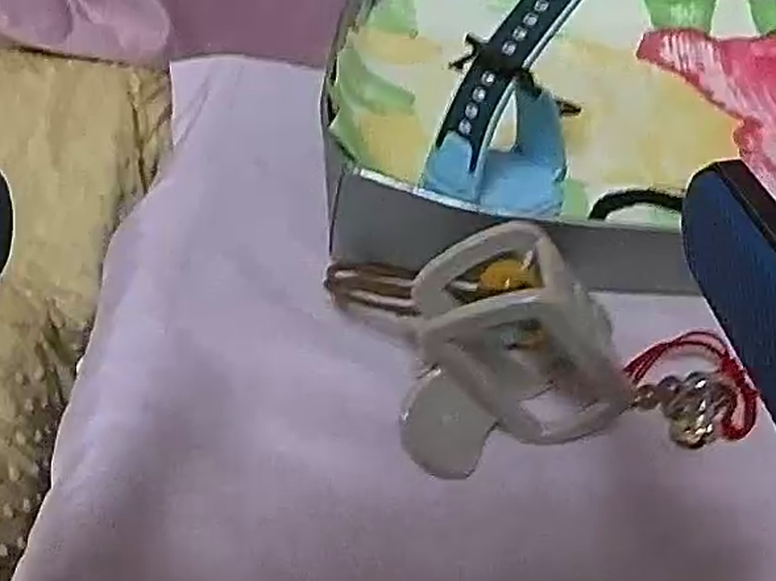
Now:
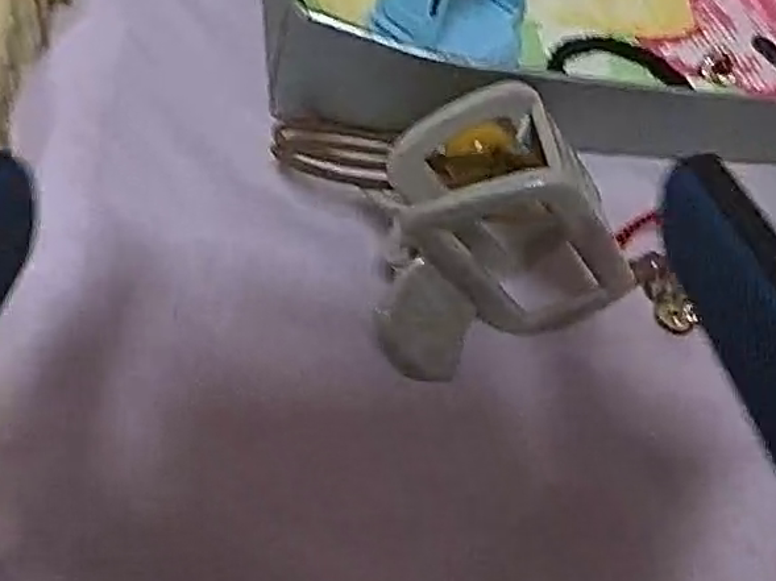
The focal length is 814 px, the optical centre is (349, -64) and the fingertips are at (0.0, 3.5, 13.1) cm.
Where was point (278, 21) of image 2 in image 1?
[335, 179]
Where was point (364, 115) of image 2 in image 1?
[411, 259]
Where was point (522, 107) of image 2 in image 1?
[526, 241]
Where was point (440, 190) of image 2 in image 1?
[450, 308]
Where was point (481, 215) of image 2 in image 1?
[495, 335]
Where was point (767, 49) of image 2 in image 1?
out of view
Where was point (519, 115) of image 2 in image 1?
[524, 247]
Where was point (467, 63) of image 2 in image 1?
[501, 213]
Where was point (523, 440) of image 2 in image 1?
[547, 537]
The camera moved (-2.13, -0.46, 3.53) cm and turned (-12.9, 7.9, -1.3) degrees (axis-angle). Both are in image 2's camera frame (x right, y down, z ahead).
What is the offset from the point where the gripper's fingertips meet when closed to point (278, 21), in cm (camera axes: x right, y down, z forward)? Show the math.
Same point in image 1: (335, 179)
Lens distortion: small
Without the rotation = (335, 179) rotated by (12.9, -7.9, 1.3) degrees = (221, -11)
Parallax in x = 221 - 278 = -57 px
Pixels from centre = 221 - 349 = -128 px
Depth = (focal length · move right - pixels from centre · move ahead) / parallax = (814 · (-2.13) - (-128) · 3.53) / (-57) = (-1733.82 - (-451.84)) / (-57) = -1281.98 / (-57) = 22.5 cm
Right of the camera = (x - centre x) · depth / focal length = (278 - 349) · 22.5 / 814 = -2.0 cm
Down from the camera = (y - centre y) · depth / focal length = (21 - (-64)) · 22.5 / 814 = 2.3 cm
Offset = (right, down, depth) - fingertips = (-2.0, 2.3, 22.5) - (0.0, 3.5, 13.1) = (-2.0, -1.2, 9.4) cm
Would the fingertips close on that exact spot? no
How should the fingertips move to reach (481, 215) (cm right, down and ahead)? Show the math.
Same point in image 1: (495, 335)
Lens distortion: large, but it has little effect on this depth
Without the rotation = (495, 335) rotated by (12.9, -7.9, 1.3) degrees = (368, 125)
Parallax in x = 368 - 481 = -113 px
Pixels from centre = 368 - 349 = 19 px
Depth = (focal length · move right - pixels from centre · move ahead) / parallax = (814 · (-2.13) - 19 · 3.53) / (-113) = (-1733.82 - 67.07) / (-113) = -1800.89 / (-113) = 15.9 cm
Right of the camera ≈ 2.7 cm
Down from the camera ≈ 5.7 cm
Offset = (right, down, depth) - fingertips = (2.7, 5.7, 15.9) - (0.0, 3.5, 13.1) = (2.7, 2.2, 2.8) cm
Would the fingertips close on that exact spot? no
